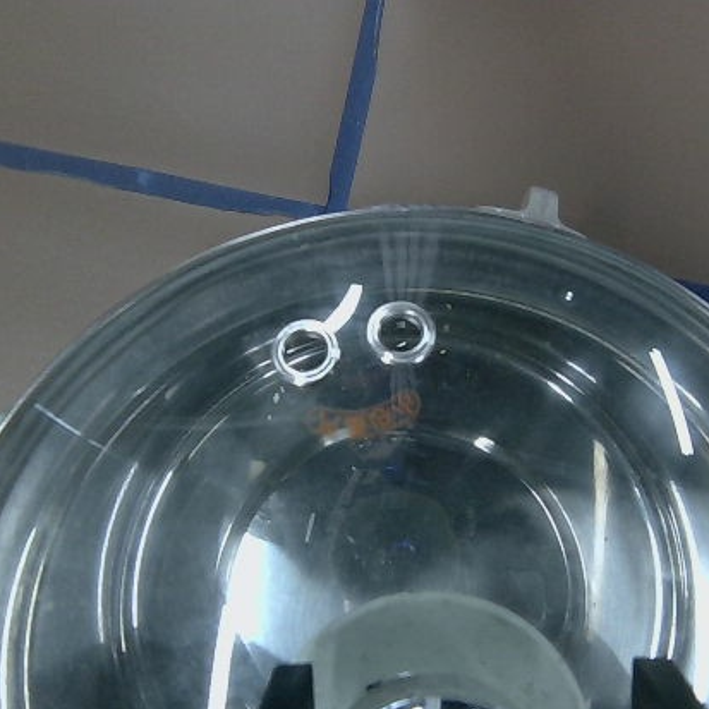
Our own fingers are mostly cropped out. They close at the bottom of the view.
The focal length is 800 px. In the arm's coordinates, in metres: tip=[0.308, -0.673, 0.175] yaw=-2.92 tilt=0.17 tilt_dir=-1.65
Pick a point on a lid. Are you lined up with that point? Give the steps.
Lid: at (412, 419)
Going straight down, the gripper lands at: (472, 697)
Gap right in the image ≈ -0.008 m
Gap up in the image ≈ 0.058 m
Image right, in the arm's axes = (cos(yaw), sin(yaw)) = (cos(-2.92), sin(-2.92)) = (-0.976, -0.220)
Image up, in the arm's axes = (-sin(yaw), cos(yaw)) = (0.220, -0.976)
Move = gap right * image right + gap up * image up = -0.008 * (-0.976, -0.220) + 0.058 * (0.220, -0.976) = (0.021, -0.055) m
Goal = tip + move = (0.308, -0.673) + (0.021, -0.055) = (0.329, -0.728) m
Distance to move = sqrt(0.021^2 + (-0.055)^2) = 0.059 m
Lined up (within 0.02 m)? 0.059 >= 0.02, so no
